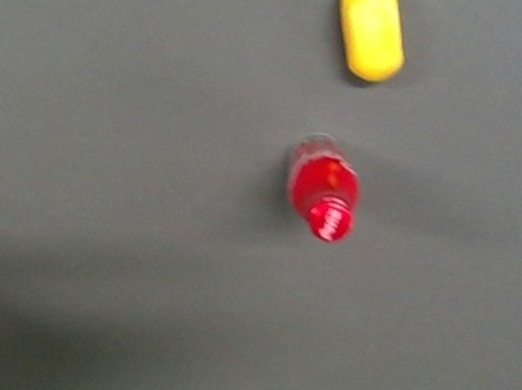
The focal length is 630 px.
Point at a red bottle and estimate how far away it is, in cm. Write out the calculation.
Position in the image: (322, 179)
Edge pixels: (293, 206), (354, 171)
Span in the image = √((354 − 293)² + (206 − 171)²) = 70 px
True span ≈ 5.2 cm
Distance from the camera = focal length × true span / span in the image = 630 × 5.2 / 70 = 46.8 cm
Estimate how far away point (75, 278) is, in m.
0.608
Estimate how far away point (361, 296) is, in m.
0.608
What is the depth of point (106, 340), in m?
0.629
